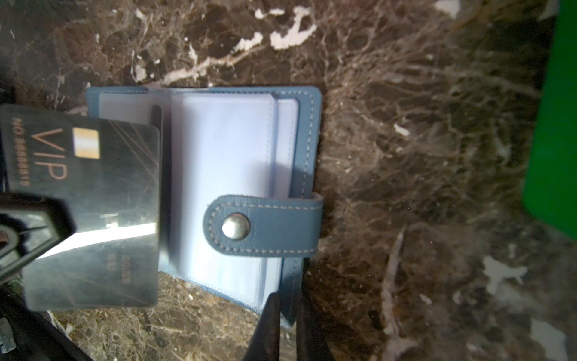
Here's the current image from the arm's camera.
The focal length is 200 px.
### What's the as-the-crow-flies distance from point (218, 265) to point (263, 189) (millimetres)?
48 mm.

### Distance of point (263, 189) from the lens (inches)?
3.6 in.

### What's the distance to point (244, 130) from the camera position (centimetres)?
9.2 cm.

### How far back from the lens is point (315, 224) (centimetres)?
7.7 cm.

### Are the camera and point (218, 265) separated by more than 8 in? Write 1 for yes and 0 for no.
0

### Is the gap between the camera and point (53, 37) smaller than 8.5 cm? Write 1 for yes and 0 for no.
0

